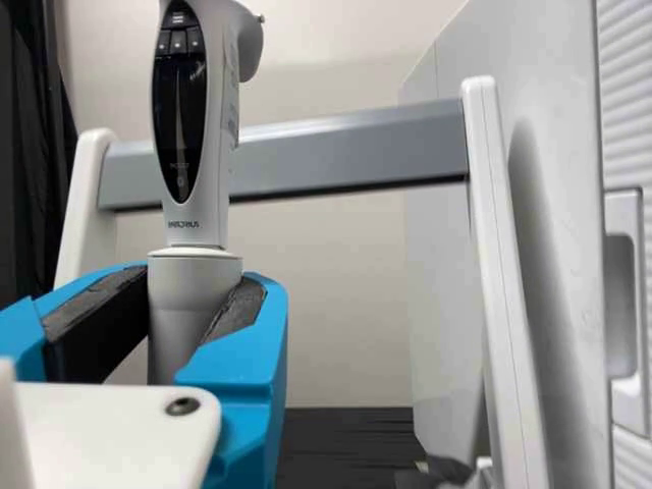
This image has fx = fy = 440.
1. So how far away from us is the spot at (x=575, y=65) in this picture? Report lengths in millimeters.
About 229 millimeters
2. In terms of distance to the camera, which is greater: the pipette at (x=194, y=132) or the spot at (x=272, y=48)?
The spot at (x=272, y=48)
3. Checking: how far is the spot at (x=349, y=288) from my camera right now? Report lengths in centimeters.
About 97.7 centimeters
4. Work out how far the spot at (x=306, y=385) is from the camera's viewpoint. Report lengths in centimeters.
About 100.7 centimeters
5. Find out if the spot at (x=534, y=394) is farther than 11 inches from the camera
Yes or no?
No
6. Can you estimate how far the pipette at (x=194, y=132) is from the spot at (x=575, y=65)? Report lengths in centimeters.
About 20.4 centimeters
